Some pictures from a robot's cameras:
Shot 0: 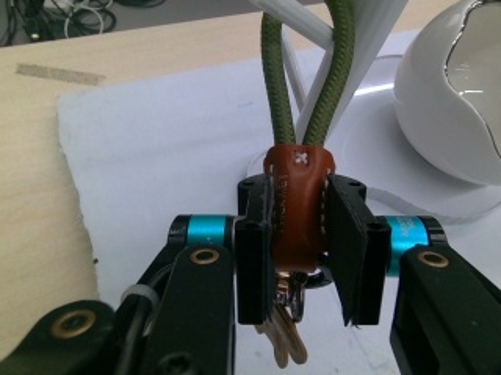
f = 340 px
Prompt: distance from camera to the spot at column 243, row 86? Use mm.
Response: ~290 mm

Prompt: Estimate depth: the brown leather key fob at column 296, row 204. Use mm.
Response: ~102 mm

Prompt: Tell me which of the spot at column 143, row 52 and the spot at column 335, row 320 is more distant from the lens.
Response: The spot at column 143, row 52

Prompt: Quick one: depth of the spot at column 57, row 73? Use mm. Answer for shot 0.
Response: ~292 mm

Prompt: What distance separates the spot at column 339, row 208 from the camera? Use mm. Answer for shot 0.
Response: ~92 mm

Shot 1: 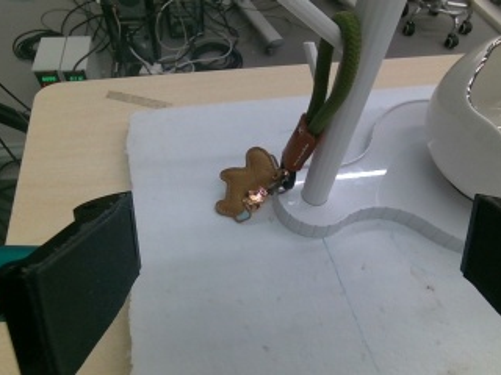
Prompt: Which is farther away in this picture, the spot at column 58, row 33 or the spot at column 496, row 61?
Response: The spot at column 58, row 33

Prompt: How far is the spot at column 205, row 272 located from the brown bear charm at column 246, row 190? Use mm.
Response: ~66 mm

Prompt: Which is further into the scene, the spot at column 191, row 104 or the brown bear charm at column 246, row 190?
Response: The spot at column 191, row 104

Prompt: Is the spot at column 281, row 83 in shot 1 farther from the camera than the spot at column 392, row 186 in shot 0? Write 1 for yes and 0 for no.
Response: 1

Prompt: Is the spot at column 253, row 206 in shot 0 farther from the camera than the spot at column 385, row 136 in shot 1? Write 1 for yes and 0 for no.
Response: 0

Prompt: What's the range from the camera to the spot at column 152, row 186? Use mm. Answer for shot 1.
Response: ~267 mm

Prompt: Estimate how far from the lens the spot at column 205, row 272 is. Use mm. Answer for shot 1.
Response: ~228 mm

